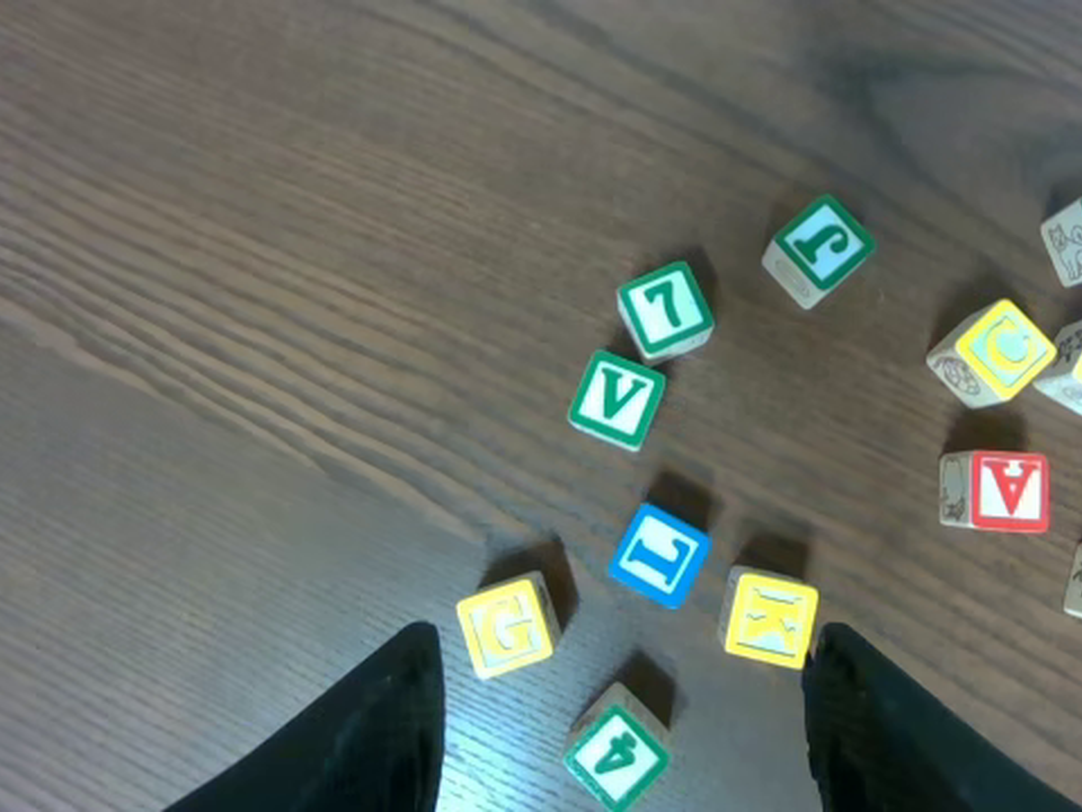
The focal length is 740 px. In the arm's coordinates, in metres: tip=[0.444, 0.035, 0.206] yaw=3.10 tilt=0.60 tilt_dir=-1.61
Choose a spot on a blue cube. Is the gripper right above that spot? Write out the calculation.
Blue cube: at (654, 565)
Where the gripper would land: (616, 566)
Error right in the picture ≈ 0.014 m
Error up in the picture ≈ 0.001 m
Picture right, in the arm's axes = (cos(yaw), sin(yaw)) = (cos(3.10), sin(3.10)) = (-0.999, 0.042)
Picture up, in the arm's axes = (-sin(yaw), cos(yaw)) = (-0.042, -0.999)
Move = error right × picture right + error up × picture up = 0.014 × (-0.999, 0.042) + 0.001 × (-0.042, -0.999) = (-0.014, 0.000) m
Target = tip + move = (0.444, 0.035) + (-0.014, 0.000) = (0.430, 0.035) m
Length of the move = √((-0.014)² + 0.000²) = 0.014 m
Lined up (within 0.02 m)? 0.014 < 0.02, so yes
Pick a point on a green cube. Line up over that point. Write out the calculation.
Green cube: at (666, 312)
Where the gripper would land: (616, 566)
Error right in the picture ≈ 0.018 m
Error up in the picture ≈ 0.097 m
Picture right, in the arm's axes = (cos(yaw), sin(yaw)) = (cos(3.10), sin(3.10)) = (-0.999, 0.042)
Picture up, in the arm's axes = (-sin(yaw), cos(yaw)) = (-0.042, -0.999)
Move = error right × picture right + error up × picture up = 0.018 × (-0.999, 0.042) + 0.097 × (-0.042, -0.999) = (-0.022, -0.096) m
Target = tip + move = (0.444, 0.035) + (-0.022, -0.096) = (0.422, -0.061) m
Length of the move = √((-0.022)² + (-0.096)²) = 0.098 m
Lined up before moving (within 0.02 m)? 0.098 ≥ 0.02, so no
